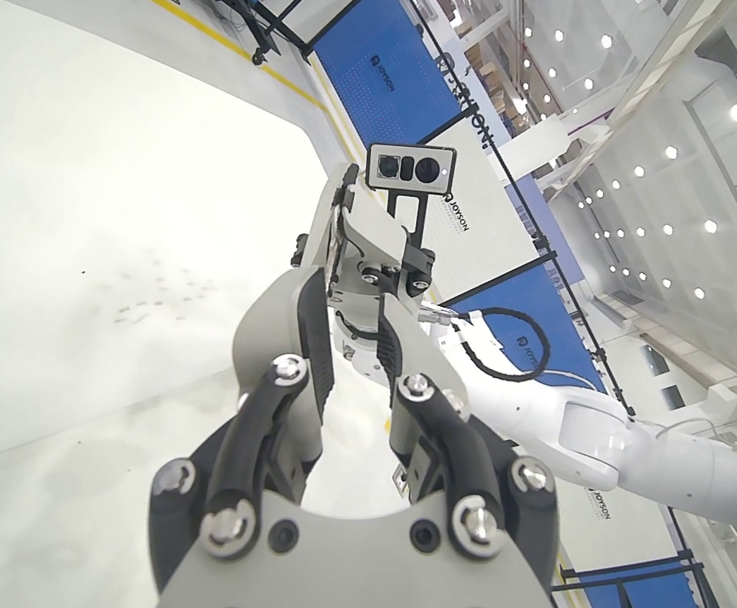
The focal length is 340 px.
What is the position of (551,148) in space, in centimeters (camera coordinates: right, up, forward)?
(263.6, 223.3, 479.8)

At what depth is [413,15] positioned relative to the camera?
8.392 ft

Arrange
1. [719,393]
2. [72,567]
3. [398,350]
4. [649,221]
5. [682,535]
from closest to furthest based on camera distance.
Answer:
1. [398,350]
2. [72,567]
3. [682,535]
4. [719,393]
5. [649,221]

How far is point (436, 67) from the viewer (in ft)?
8.46

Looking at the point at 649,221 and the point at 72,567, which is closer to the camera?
the point at 72,567

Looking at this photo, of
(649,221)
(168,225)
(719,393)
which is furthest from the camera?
(649,221)

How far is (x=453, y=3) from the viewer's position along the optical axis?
486.9 centimetres

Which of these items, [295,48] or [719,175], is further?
[719,175]

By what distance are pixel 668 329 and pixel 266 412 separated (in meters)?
6.75

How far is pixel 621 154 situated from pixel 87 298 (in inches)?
267.94

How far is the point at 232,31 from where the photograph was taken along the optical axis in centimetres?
213.0

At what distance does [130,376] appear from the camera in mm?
253

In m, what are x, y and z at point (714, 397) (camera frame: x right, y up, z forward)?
(4.087, -1.104, 3.775)

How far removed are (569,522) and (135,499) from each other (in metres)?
3.98

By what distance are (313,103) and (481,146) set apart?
141.5cm

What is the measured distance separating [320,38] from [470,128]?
5.135ft

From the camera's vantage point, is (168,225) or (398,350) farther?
(168,225)

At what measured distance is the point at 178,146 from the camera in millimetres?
386

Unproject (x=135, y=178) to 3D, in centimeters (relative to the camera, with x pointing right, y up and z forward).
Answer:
(-22.9, 12.4, 31.9)

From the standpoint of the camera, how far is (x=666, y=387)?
4.44m

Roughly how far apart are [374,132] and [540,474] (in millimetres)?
3173

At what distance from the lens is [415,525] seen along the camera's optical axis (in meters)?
0.06

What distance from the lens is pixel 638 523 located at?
2.79 m
